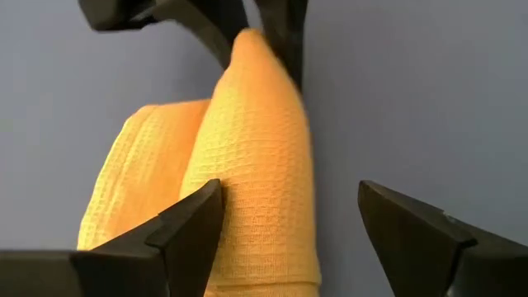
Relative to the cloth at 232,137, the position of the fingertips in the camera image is lower.
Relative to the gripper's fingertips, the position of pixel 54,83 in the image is higher.
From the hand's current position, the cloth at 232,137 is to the left.
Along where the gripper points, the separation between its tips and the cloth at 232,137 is 1.5 centimeters.
